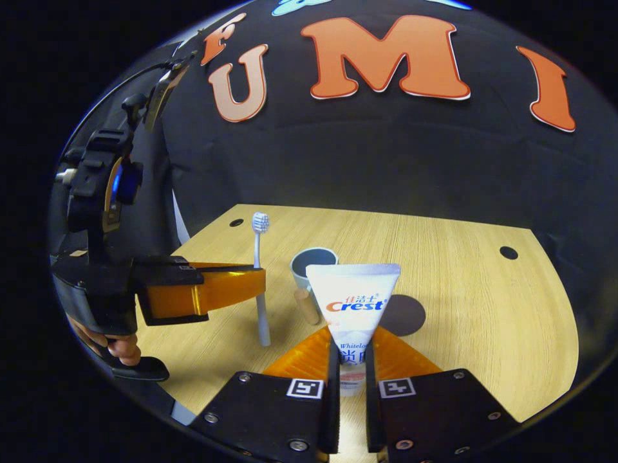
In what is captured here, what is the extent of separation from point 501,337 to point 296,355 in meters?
0.328

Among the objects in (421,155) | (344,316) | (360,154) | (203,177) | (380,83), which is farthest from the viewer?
(203,177)

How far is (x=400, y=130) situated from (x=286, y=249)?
1.425 feet

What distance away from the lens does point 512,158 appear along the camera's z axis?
0.271 meters

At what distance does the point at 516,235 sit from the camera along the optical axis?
1.124ft

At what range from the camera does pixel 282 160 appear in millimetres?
599

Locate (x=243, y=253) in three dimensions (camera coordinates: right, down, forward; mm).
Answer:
(-194, 71, 575)

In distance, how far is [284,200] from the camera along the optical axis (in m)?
0.716

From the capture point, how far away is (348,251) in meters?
0.459

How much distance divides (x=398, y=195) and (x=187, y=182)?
0.946 metres

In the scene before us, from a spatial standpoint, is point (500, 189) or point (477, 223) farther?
point (477, 223)

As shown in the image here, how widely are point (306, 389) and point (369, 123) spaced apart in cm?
53.1

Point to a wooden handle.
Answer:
(306,307)

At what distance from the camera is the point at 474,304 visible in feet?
0.805

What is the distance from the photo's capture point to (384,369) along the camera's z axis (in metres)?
0.077

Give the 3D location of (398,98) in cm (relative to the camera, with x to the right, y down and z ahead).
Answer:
(18.0, -34.6, 34.0)

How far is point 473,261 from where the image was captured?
12.82 inches

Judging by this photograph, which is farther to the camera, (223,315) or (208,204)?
(208,204)
